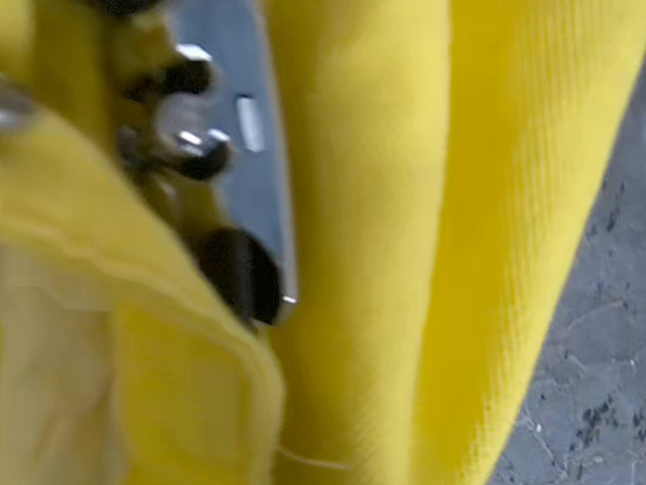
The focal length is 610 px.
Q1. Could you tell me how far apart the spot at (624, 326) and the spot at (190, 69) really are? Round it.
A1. 6 inches

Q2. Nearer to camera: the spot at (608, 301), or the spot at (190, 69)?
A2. the spot at (190, 69)

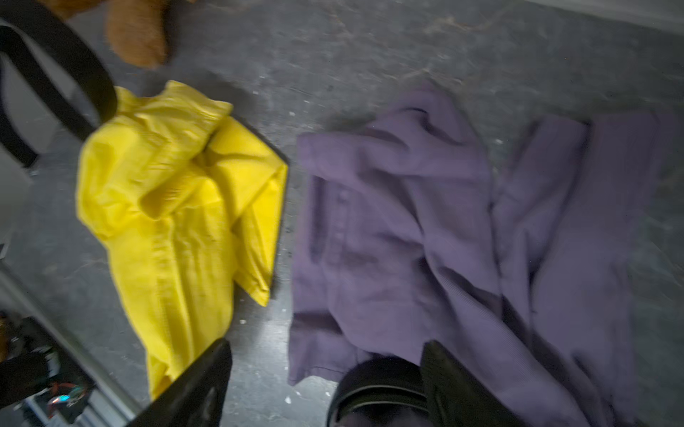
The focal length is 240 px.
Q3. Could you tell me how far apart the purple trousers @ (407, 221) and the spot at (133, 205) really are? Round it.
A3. 13 inches

